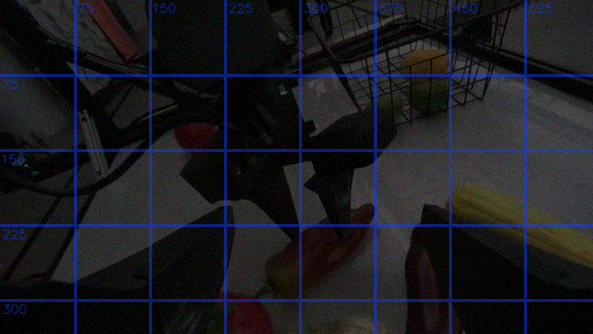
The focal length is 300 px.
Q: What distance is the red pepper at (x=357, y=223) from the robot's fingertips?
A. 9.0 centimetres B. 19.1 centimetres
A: B.
